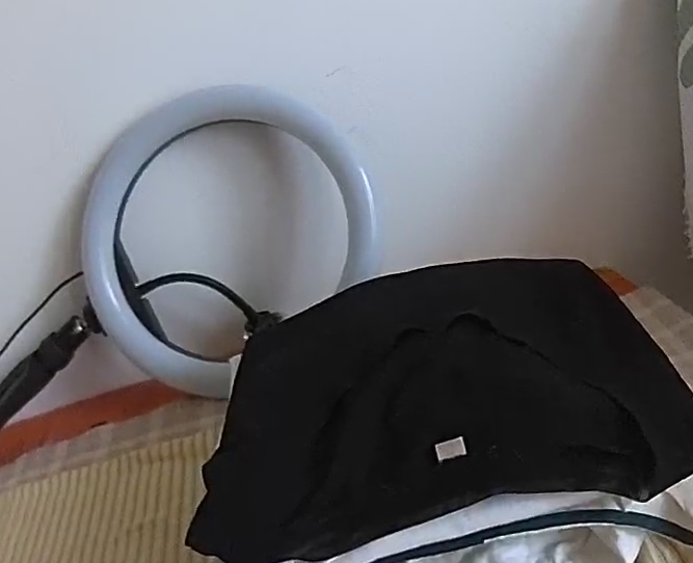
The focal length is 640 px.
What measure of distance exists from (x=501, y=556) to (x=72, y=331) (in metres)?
0.394

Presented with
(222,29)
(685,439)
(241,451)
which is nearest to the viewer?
(685,439)

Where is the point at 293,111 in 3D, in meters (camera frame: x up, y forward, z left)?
(0.129, 0.475, 0.043)

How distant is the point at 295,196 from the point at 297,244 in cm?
4.1

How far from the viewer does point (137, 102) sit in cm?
48.0

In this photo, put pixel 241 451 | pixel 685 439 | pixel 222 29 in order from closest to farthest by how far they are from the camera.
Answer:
pixel 685 439, pixel 241 451, pixel 222 29

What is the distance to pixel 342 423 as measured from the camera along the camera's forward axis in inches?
11.53

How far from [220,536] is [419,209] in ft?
1.176

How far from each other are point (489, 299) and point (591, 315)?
5.7cm

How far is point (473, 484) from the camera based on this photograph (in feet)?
0.810

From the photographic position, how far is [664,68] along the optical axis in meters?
0.538

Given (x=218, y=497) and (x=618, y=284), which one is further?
(x=618, y=284)

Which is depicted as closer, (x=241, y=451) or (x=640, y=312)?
(x=241, y=451)

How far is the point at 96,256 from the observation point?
1.561ft

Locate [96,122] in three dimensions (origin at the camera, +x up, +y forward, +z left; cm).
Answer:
(13.4, 47.9, 20.3)

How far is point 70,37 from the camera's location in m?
0.451

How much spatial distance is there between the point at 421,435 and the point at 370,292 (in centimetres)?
14.2

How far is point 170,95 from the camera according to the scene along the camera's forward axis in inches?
19.06

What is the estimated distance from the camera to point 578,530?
262mm

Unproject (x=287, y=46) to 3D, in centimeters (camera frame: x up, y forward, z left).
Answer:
(18.8, 48.7, 5.3)

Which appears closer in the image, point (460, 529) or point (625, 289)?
point (460, 529)

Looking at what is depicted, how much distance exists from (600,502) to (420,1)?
0.410 metres

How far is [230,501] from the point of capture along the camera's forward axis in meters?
0.274
